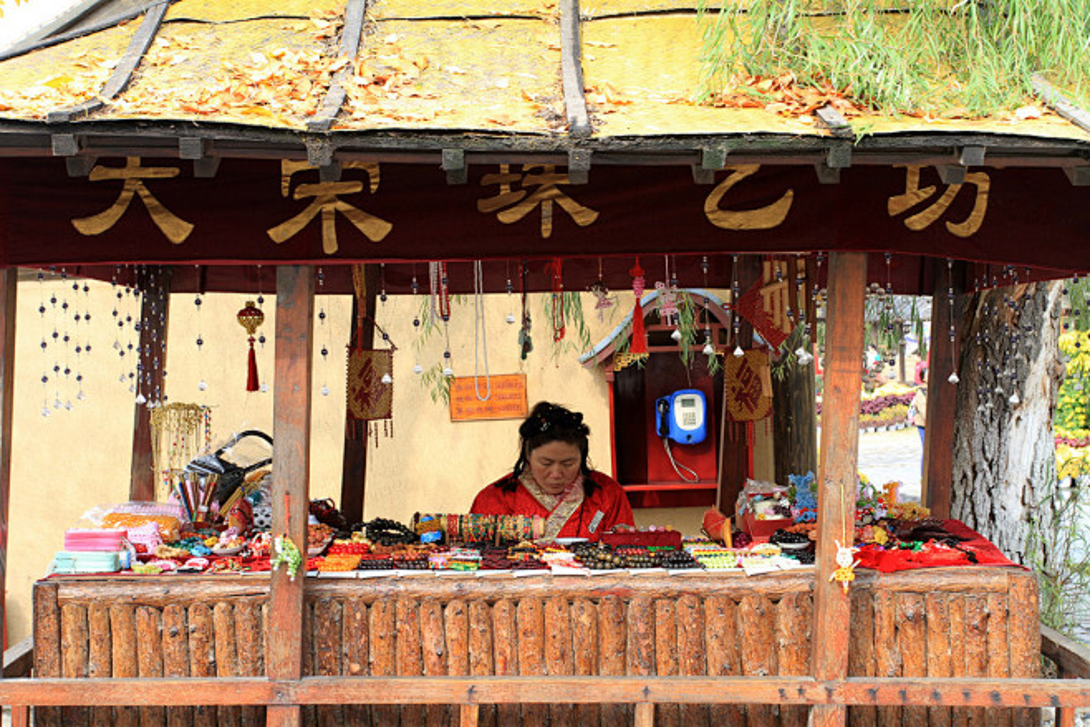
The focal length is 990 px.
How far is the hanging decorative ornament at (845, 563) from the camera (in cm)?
431.6
